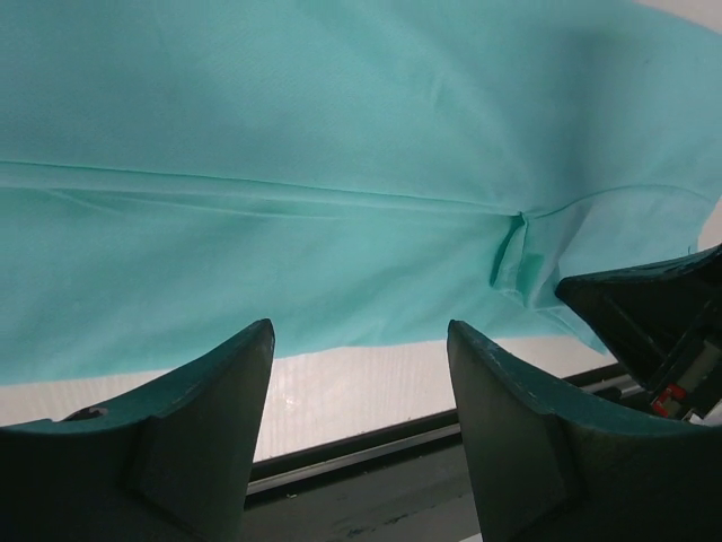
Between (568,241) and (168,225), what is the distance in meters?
0.23

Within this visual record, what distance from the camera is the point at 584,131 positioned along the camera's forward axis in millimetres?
253

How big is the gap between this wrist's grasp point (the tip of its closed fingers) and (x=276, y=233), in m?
0.08

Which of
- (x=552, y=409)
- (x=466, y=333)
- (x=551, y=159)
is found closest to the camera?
(x=552, y=409)

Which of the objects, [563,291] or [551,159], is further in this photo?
[563,291]

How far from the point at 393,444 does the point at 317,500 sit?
6.4cm

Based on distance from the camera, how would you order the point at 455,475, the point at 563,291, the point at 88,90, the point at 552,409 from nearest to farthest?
the point at 552,409
the point at 88,90
the point at 563,291
the point at 455,475

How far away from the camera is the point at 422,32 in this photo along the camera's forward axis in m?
0.19

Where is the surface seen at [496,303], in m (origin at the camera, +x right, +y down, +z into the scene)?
(0.093, 0.015, 0.288)

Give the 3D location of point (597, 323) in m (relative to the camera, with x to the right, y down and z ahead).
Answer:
(0.142, 0.026, 0.259)

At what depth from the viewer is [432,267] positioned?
25.8 cm

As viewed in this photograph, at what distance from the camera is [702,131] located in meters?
0.29

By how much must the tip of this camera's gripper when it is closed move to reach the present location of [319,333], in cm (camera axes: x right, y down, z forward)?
(-1.5, 1.3, 9.9)

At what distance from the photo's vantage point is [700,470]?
0.140ft

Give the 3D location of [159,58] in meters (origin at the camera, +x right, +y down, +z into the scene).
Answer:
(-0.067, -0.078, 0.163)

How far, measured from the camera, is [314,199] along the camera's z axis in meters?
0.20

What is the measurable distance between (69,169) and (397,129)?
12.9 centimetres

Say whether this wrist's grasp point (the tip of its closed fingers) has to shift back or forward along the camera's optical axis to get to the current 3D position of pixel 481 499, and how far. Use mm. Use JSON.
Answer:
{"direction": "back", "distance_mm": 38}

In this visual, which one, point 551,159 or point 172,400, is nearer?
point 172,400

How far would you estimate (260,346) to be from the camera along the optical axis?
0.14 metres

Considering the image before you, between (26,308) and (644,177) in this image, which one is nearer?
(26,308)

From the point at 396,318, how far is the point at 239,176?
123mm

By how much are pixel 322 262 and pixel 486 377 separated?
13.7 cm

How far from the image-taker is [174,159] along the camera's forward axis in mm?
176

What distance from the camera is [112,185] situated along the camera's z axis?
6.75 inches

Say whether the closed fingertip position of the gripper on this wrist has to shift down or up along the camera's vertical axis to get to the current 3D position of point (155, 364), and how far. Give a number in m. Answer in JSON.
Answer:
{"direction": "down", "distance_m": 0.024}

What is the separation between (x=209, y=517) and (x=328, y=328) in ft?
0.52
